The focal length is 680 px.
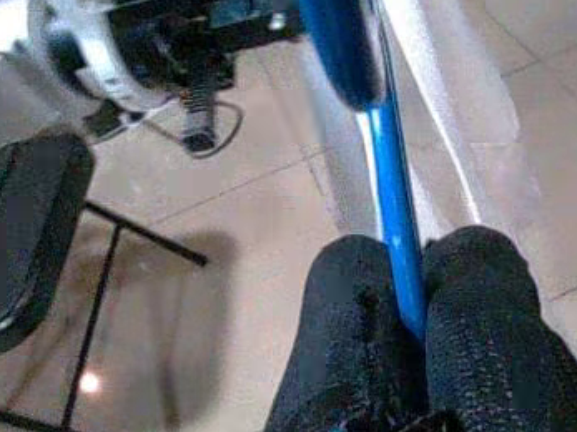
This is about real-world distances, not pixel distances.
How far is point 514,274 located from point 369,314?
0.064ft

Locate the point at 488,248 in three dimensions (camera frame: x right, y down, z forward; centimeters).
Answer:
(2.5, 0.4, 8.3)

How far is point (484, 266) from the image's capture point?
79 mm

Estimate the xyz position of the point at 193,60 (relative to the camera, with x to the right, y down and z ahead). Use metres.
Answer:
(-0.039, -0.065, 0.291)

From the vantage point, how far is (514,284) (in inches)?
3.02

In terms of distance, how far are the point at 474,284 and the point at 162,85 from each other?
0.242 metres

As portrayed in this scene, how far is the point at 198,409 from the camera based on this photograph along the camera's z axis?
3.790ft

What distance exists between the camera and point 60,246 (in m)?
0.991

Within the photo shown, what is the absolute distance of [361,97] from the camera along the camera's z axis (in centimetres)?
6.6

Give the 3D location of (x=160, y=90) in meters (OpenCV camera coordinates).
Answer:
(-0.054, -0.054, 0.300)

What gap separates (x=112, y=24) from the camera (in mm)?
280

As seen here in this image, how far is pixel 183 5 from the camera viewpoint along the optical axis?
28.3 cm

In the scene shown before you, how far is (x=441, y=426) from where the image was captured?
2.45 inches

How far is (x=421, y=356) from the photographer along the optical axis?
0.073m
